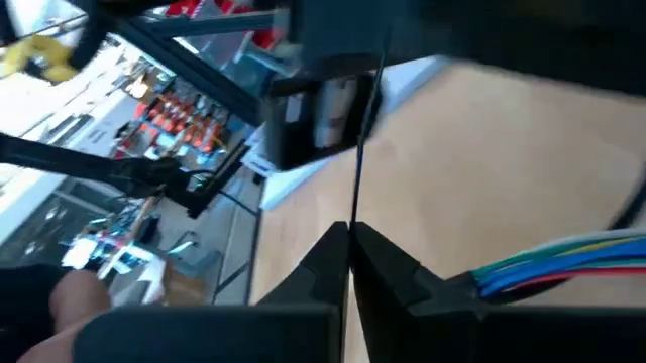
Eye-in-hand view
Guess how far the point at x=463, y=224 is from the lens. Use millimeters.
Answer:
It's about 163 millimeters away.
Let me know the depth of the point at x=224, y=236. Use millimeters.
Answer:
About 3415 millimeters from the camera.
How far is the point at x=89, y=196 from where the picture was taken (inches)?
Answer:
I'd estimate 121.5 inches.
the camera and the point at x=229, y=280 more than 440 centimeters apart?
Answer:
no
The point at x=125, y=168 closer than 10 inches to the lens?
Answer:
no
